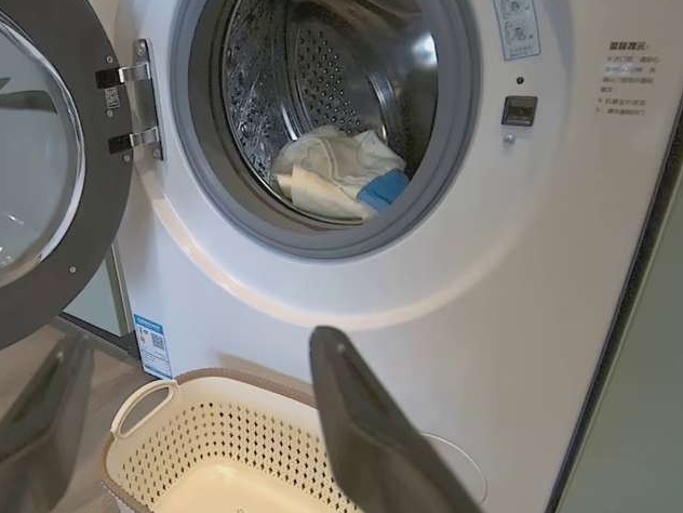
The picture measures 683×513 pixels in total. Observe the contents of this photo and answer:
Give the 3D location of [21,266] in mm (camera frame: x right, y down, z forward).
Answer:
(-351, 10, 523)

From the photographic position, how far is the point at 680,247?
431 mm

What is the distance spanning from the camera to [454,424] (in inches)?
23.21

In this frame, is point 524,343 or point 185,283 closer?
point 524,343

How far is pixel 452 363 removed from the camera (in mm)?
558

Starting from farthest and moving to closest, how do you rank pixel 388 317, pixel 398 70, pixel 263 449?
pixel 398 70
pixel 263 449
pixel 388 317

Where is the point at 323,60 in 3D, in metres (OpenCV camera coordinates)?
(-0.031, -0.312, 0.874)

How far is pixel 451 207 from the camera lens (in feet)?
1.685

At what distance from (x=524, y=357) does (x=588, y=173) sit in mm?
172

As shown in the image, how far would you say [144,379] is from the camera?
89.0cm

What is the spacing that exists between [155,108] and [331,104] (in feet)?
1.143

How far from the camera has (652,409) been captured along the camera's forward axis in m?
0.489

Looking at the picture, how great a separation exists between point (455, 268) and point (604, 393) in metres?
0.156

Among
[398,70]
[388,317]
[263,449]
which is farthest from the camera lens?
[398,70]

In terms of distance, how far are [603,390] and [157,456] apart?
48.5 cm

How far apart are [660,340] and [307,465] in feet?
1.315

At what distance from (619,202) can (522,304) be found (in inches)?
4.39

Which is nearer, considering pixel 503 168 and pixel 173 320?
pixel 503 168

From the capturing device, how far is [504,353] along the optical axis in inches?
20.81

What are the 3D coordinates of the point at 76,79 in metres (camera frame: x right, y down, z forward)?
(-0.276, -0.190, 0.518)

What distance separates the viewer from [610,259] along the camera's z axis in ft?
1.489

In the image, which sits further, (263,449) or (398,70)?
(398,70)

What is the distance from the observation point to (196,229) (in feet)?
2.214
